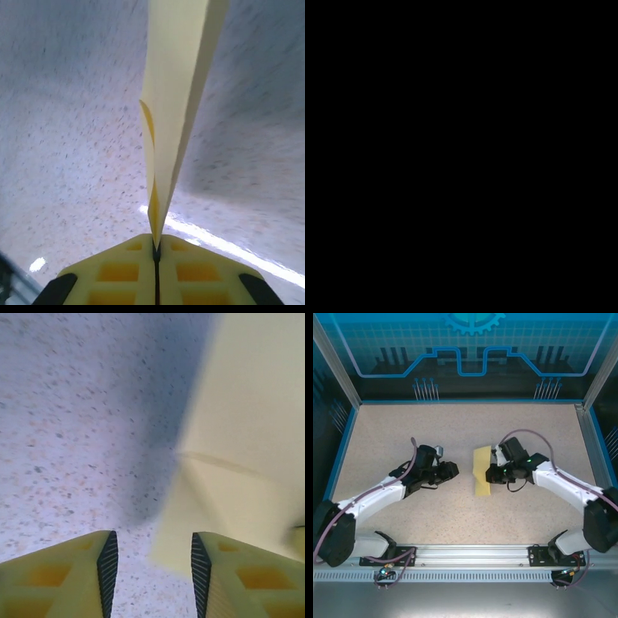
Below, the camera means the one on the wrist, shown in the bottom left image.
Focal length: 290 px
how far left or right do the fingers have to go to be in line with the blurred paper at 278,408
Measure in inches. 2.8 to the right
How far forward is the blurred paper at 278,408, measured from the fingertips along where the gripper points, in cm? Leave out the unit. 9.4
